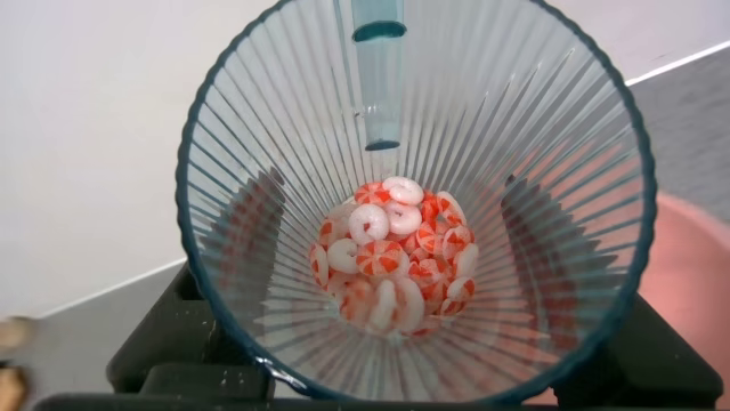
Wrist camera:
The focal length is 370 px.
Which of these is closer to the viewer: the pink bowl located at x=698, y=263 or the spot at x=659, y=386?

spot at x=659, y=386

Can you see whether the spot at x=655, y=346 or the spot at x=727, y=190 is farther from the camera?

spot at x=727, y=190

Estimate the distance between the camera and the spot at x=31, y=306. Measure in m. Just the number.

0.750

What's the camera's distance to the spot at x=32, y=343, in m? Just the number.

0.764

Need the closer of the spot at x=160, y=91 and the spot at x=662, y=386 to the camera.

spot at x=662, y=386

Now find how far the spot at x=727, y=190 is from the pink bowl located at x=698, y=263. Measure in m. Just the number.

0.088

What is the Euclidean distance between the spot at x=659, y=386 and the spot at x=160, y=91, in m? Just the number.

0.362

